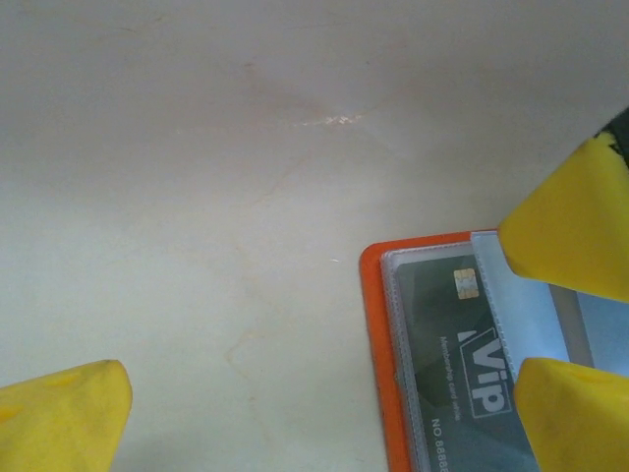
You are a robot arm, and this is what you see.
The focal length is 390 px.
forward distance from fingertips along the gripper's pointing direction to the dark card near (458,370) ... 4 centimeters
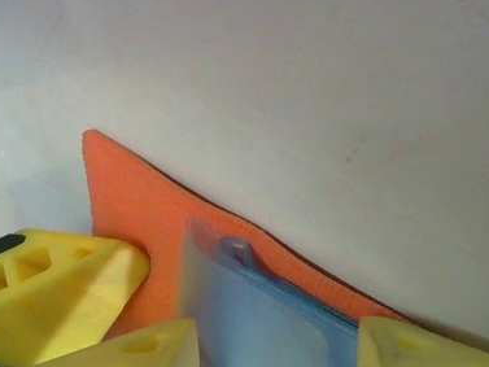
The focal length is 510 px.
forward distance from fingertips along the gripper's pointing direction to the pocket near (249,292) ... 2 centimeters
